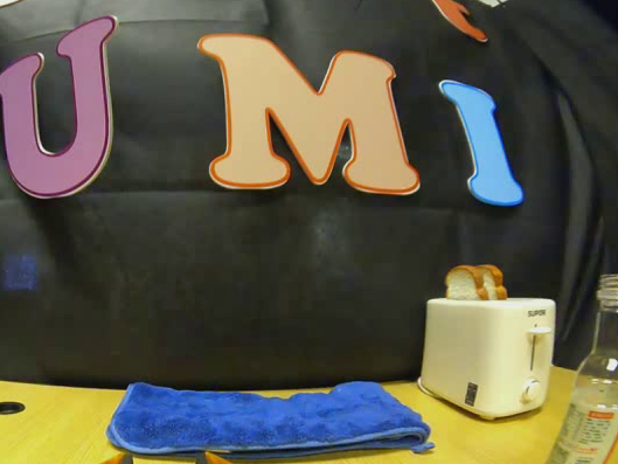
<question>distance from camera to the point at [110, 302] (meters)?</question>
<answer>That's 0.472 meters.</answer>
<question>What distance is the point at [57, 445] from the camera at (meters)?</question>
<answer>Approximately 0.246 meters.</answer>
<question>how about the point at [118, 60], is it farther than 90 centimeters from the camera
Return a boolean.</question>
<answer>false</answer>
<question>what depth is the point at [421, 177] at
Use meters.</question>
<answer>0.609 meters.</answer>
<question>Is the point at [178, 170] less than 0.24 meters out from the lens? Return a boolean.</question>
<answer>false</answer>
